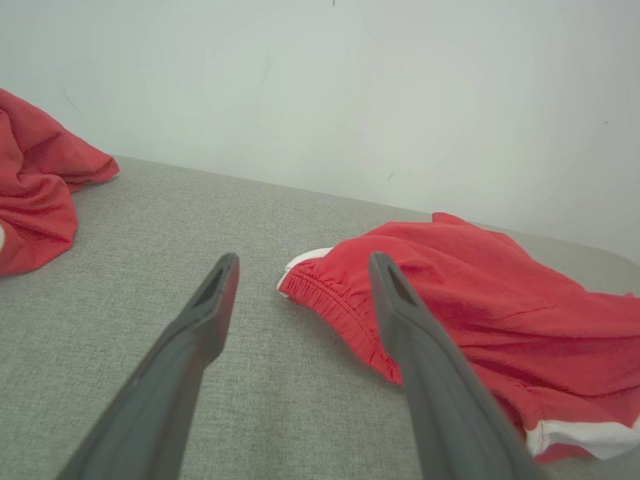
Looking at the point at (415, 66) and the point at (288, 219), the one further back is the point at (415, 66).
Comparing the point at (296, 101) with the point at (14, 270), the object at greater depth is the point at (296, 101).
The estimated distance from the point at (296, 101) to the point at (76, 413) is 507 mm.
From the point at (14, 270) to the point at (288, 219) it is 226 mm.
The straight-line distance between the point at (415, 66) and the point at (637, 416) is 515 mm.
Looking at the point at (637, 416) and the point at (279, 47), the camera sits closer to the point at (637, 416).
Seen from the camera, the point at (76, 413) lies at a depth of 149 mm.
